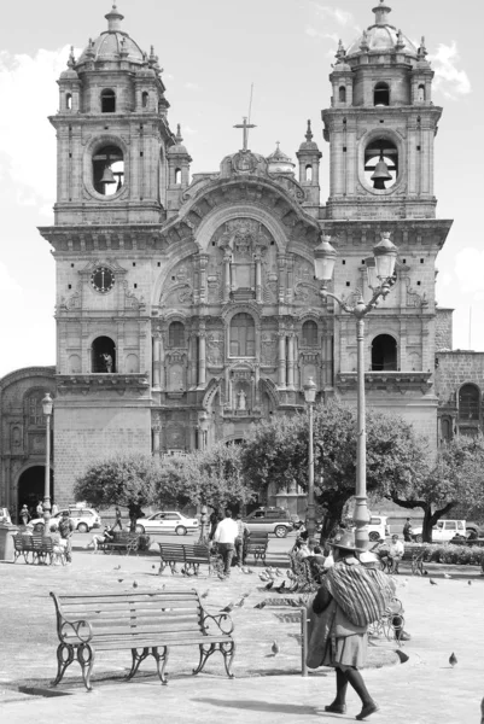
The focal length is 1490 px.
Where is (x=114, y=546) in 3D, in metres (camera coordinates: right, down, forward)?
(-4.28, 6.15, 49.78)

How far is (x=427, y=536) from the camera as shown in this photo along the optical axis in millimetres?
56094

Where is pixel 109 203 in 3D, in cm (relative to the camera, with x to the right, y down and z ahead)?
(-659, -788, 7394)

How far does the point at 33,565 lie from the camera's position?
41062mm

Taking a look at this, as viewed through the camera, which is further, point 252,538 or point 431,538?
point 431,538

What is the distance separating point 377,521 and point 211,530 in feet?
44.5

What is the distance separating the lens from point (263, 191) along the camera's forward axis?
244 ft

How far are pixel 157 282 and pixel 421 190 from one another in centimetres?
1385

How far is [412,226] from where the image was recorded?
236 feet

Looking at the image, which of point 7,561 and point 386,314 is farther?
point 386,314

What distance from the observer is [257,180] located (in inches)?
2916

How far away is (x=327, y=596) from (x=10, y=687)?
13.0 feet

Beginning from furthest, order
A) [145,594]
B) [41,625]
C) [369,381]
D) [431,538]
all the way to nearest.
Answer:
[369,381] > [431,538] > [41,625] > [145,594]

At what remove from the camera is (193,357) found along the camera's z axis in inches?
2943

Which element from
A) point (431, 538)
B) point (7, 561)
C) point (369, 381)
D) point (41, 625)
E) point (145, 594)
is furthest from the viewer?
point (369, 381)

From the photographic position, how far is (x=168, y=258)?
7462 centimetres

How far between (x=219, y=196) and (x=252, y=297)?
538cm

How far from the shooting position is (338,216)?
72.6 metres

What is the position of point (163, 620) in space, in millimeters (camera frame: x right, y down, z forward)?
(-913, 3013, 17328)

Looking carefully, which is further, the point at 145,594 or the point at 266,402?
the point at 266,402

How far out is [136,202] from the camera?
74.0 meters

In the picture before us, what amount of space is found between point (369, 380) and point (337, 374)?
5.97ft

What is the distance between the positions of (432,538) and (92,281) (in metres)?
22.2
